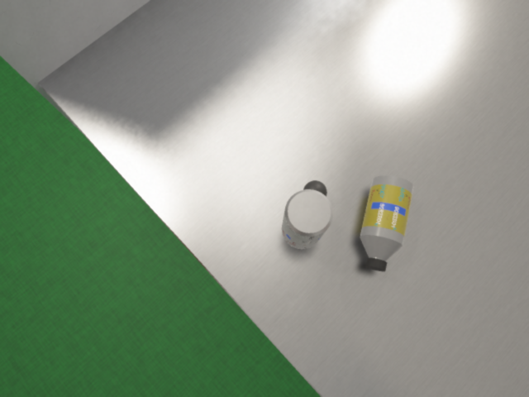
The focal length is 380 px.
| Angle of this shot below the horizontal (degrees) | 74 |
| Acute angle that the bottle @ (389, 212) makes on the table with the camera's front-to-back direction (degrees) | 17 |
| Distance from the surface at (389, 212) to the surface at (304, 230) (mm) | 151 |
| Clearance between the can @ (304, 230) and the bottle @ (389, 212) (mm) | 58 |
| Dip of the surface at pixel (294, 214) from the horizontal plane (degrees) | 0 |
